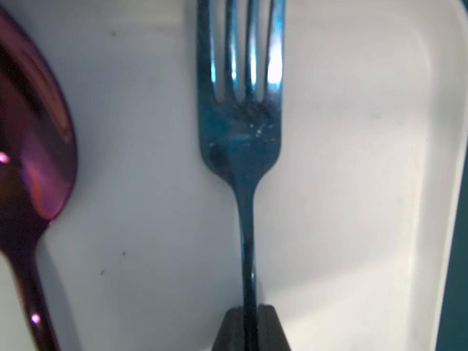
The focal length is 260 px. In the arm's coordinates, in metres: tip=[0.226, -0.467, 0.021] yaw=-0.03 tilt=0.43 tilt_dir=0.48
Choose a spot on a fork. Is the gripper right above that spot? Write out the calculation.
Fork: pixel (238, 125)
Going straight down, the gripper lands at: (247, 297)
Offset right in the picture ≈ -0.005 m
Offset up in the picture ≈ 0.062 m
Picture right, in the arm's axes = (cos(yaw), sin(yaw)) = (cos(-0.03), sin(-0.03)) = (1.000, -0.030)
Picture up, in the arm's axes = (-sin(yaw), cos(yaw)) = (0.030, 1.000)
Move = offset right × picture right + offset up × picture up = -0.005 × (1.000, -0.030) + 0.062 × (0.030, 1.000) = (-0.003, 0.062) m
Goal = tip + move = (0.226, -0.467) + (-0.003, 0.062) = (0.223, -0.405) m
Length of the move = √((-0.003)² + 0.062²) = 0.062 m
Lined up (within 0.02 m)? 0.062 ≥ 0.02, so no
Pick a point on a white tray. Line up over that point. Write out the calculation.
White tray: pixel (139, 257)
Going straight down, the gripper lands at: (247, 297)
Offset right in the picture ≈ -0.035 m
Offset up in the picture ≈ 0.024 m
Picture right, in the arm's axes = (cos(yaw), sin(yaw)) = (cos(-0.03), sin(-0.03)) = (1.000, -0.030)
Picture up, in the arm's axes = (-sin(yaw), cos(yaw)) = (0.030, 1.000)
Move = offset right × picture right + offset up × picture up = -0.035 × (1.000, -0.030) + 0.024 × (0.030, 1.000) = (-0.034, 0.025) m
Goal = tip + move = (0.226, -0.467) + (-0.034, 0.025) = (0.192, -0.442) m
Length of the move = √((-0.034)² + 0.025²) = 0.042 m
Lined up before moving (within 0.02 m)? 0.042 ≥ 0.02, so no
